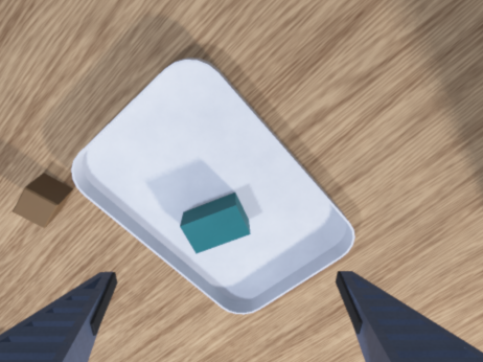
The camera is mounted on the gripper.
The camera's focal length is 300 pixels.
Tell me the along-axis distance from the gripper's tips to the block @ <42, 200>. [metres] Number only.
0.202
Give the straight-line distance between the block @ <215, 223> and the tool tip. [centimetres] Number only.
24.6
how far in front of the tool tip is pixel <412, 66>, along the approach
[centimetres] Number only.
24.4
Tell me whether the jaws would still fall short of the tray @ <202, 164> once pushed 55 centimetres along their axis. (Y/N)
N
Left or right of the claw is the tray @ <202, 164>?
left
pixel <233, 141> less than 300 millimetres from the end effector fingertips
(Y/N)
Y
